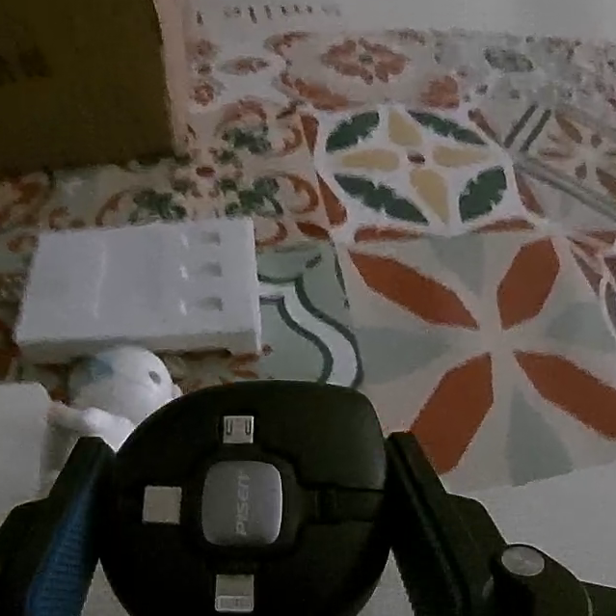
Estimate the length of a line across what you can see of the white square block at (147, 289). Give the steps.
Real size ~ 7.4 cm
Edge pixels: (24, 296), (257, 284)
Size in pixels = sqrt((257 - 24)**2 + (296 - 284)**2) = 233 px
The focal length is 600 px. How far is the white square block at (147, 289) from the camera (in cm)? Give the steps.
Depth = focal length * real size / size in pixels = 600 * 7.4 / 233 = 19.1 cm
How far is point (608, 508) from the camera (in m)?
0.137
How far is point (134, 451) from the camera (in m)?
0.104
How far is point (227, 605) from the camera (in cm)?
8.5
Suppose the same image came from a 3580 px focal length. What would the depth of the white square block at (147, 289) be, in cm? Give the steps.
Depth = focal length * real size / size in pixels = 3580 * 7.4 / 233 = 113.7 cm
